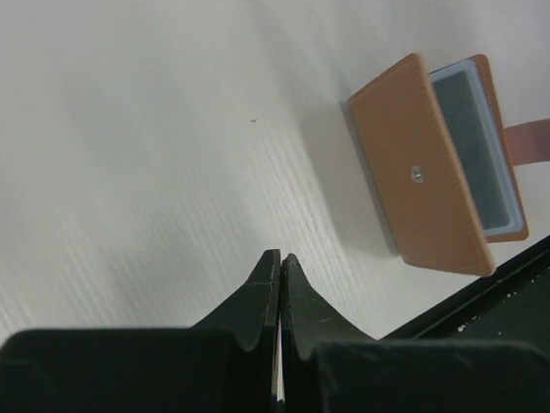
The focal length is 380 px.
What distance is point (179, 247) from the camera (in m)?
0.209

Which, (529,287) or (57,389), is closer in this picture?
(57,389)

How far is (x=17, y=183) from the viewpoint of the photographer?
0.618 ft

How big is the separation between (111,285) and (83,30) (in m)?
0.133

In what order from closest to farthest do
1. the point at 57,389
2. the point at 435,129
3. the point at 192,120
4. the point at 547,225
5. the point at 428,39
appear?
1. the point at 57,389
2. the point at 435,129
3. the point at 192,120
4. the point at 428,39
5. the point at 547,225

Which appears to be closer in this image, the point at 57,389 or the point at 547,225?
the point at 57,389

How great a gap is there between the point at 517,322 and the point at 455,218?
0.149 meters

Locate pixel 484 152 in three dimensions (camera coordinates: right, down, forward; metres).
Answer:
(0.113, -0.029, 0.204)

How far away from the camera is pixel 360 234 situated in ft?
0.785

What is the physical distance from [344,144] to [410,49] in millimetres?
81

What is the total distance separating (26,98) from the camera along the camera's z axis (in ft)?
0.625

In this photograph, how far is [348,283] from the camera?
0.237 meters

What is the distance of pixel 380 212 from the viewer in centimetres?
24.4

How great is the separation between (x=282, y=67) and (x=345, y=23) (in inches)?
2.05

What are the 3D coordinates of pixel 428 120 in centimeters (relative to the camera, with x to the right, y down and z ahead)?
(7.0, -3.9, 17.4)

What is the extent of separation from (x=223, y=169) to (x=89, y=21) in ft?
0.335

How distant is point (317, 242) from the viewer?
231mm

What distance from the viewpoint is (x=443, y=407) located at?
29mm

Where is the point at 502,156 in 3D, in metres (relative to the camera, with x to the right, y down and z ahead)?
(0.120, -0.026, 0.201)

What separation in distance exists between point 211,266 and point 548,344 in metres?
0.253

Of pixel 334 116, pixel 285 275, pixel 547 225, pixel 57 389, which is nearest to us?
pixel 57 389

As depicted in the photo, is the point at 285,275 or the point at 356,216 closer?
the point at 285,275

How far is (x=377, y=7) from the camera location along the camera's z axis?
24.6 cm
